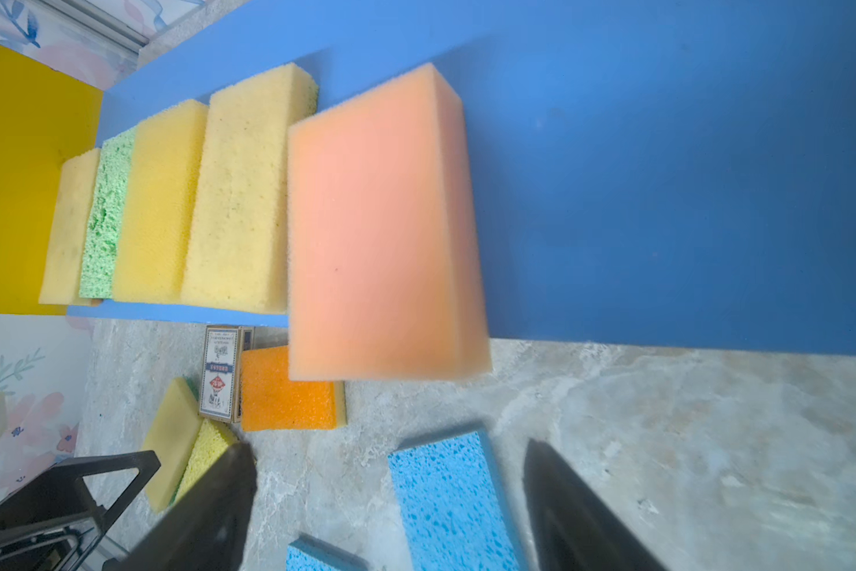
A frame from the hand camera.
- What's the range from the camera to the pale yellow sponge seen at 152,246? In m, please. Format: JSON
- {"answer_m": 0.224}
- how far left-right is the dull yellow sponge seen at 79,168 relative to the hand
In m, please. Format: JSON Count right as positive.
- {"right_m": -0.247}
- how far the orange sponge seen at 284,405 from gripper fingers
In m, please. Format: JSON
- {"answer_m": 0.284}
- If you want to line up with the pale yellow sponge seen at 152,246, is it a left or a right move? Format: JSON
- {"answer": "left"}
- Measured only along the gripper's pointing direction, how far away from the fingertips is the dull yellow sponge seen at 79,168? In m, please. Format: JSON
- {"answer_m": 0.250}
